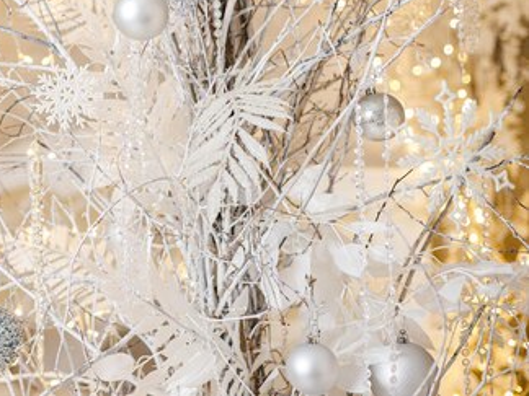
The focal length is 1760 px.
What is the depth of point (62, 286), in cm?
173.1
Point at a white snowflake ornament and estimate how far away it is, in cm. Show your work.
Position in the image: (456, 152)
Endpoints: (436, 96), (485, 201)
Size in the image = √((485 - 436)² + (201 - 96)²) = 116 px
Real size ≈ 10.5 cm
Distance from the camera = focal length · real size / size in the image = 1760 · 10.5 / 116 = 159.3 cm
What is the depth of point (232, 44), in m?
1.64
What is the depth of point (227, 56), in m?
1.64
